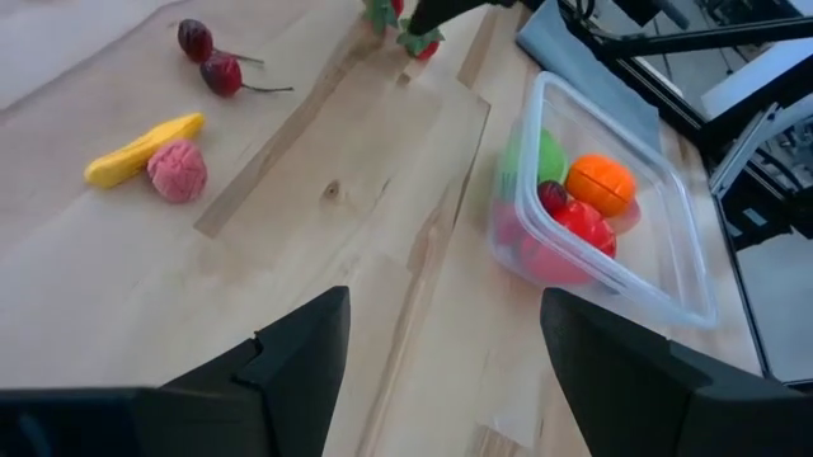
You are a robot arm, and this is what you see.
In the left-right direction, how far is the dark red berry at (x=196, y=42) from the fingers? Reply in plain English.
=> Best guess: 13.5 cm to the left.
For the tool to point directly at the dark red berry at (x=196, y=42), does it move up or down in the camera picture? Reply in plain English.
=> Should be up.
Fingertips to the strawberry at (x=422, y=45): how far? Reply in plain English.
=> 30.6 cm away.
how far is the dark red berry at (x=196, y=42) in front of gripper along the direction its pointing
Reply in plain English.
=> Roughly 16.4 cm ahead of the tips.
